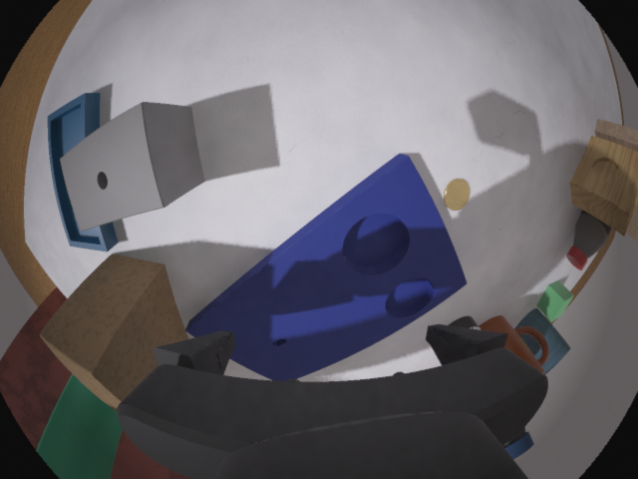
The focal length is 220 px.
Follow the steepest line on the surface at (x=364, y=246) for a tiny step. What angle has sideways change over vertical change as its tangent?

90 degrees

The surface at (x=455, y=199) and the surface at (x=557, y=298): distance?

25.5cm

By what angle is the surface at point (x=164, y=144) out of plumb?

0 degrees

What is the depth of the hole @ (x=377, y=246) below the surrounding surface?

0.9cm

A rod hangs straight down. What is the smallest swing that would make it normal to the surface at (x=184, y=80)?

0 degrees

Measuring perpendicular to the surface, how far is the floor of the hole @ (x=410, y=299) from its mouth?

0.9cm

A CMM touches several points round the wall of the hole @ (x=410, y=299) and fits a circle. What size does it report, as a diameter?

3.6cm

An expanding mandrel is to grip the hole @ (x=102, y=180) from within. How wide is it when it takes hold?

0.8cm

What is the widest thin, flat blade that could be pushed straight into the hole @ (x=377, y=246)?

3.7cm

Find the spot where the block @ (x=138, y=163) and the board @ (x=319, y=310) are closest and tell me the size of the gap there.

5.3cm

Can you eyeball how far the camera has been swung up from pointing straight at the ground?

28 degrees

